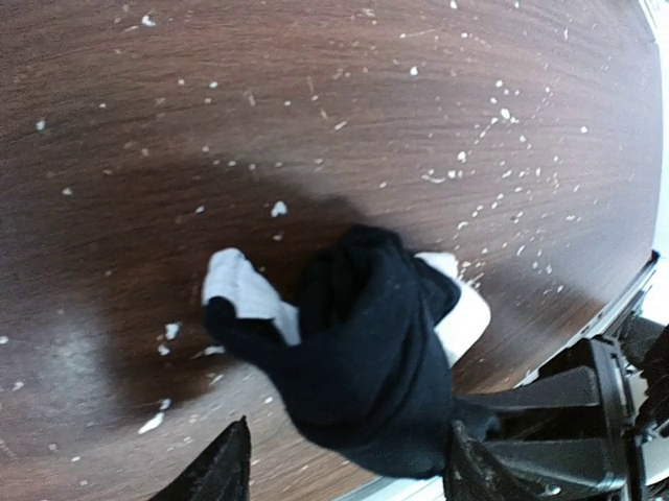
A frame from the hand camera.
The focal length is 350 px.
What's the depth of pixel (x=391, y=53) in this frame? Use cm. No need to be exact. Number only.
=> 11
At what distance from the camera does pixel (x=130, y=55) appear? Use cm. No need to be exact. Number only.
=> 7
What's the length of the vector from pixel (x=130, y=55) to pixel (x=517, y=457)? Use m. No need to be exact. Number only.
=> 0.18
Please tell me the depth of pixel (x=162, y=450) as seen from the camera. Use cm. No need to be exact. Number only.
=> 10
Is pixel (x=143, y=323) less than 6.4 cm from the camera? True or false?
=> False
